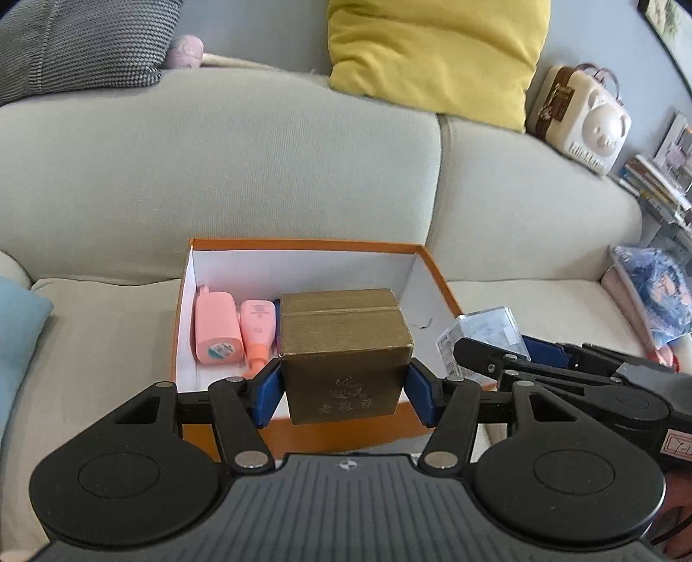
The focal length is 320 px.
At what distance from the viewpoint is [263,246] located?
0.357m

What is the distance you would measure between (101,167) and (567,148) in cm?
90.3

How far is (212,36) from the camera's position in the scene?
40.4cm

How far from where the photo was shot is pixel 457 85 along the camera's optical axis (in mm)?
440

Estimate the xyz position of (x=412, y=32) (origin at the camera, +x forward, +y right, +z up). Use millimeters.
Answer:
(380, 107, 413)

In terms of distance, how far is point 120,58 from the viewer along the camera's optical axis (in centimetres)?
27.8

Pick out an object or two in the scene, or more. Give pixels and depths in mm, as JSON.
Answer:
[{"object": "gold cardboard box", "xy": [342, 346], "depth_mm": 124}, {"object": "open orange box", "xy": [437, 277], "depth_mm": 380}, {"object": "yellow cushion", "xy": [433, 56], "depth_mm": 404}, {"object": "smaller pink tube", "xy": [258, 333], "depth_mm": 355}, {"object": "cream bear-faced case", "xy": [580, 117], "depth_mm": 498}, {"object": "pink bottle", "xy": [215, 324], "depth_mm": 330}]

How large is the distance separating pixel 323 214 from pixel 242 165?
0.139 metres

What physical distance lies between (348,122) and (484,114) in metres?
0.271

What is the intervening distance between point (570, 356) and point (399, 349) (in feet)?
0.444

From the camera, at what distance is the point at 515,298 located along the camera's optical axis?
586 millimetres

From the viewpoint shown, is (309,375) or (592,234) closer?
(309,375)

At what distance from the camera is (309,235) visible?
47.5 cm

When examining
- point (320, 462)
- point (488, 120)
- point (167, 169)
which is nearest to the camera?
point (320, 462)

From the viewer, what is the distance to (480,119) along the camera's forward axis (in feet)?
1.616

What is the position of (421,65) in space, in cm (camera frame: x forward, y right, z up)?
(40.9, 12.2, 36.0)

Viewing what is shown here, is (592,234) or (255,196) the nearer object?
(255,196)

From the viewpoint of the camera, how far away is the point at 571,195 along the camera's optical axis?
588 mm
